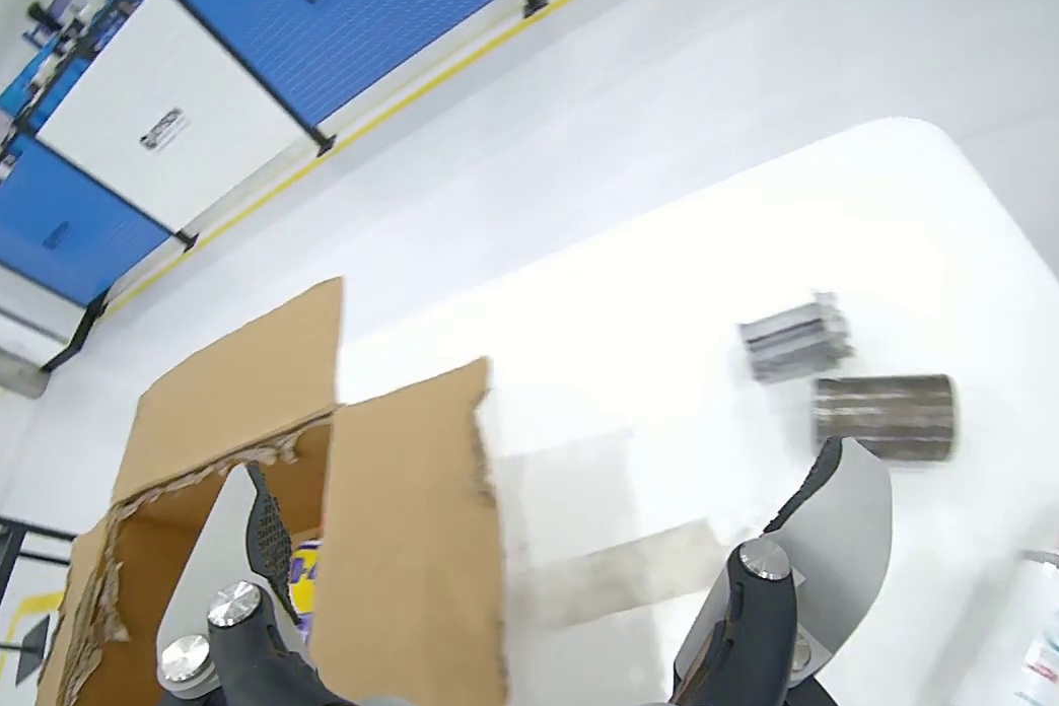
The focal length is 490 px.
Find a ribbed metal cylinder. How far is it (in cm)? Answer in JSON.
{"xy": [795, 337], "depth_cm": 32.0}
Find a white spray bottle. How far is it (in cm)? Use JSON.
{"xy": [1029, 648], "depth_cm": 20.7}
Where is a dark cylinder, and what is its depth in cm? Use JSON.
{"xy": [887, 417], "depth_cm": 27.1}
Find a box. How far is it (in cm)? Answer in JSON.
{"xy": [405, 526], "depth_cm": 26.9}
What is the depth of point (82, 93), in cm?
247.7
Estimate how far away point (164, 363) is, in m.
2.792
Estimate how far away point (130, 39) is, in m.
2.276
